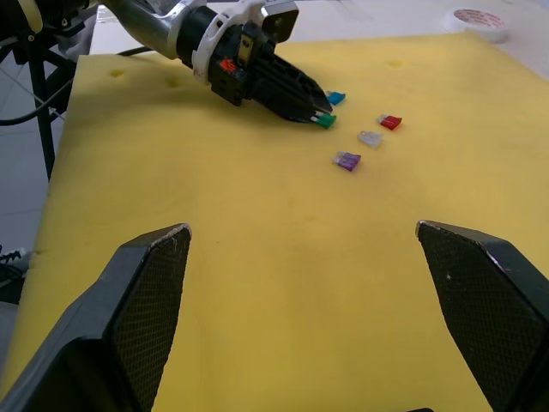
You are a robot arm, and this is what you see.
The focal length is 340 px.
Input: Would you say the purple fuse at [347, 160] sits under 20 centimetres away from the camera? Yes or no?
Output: no
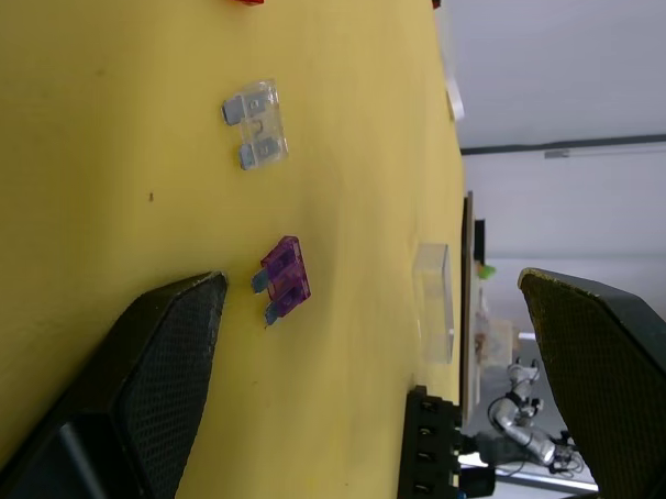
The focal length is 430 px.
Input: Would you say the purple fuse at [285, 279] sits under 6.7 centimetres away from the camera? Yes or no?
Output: no
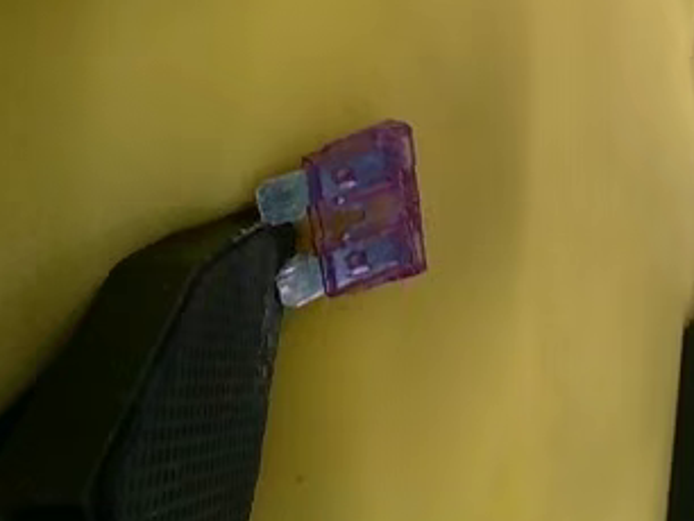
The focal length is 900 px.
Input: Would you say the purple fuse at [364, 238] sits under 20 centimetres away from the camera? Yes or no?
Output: yes
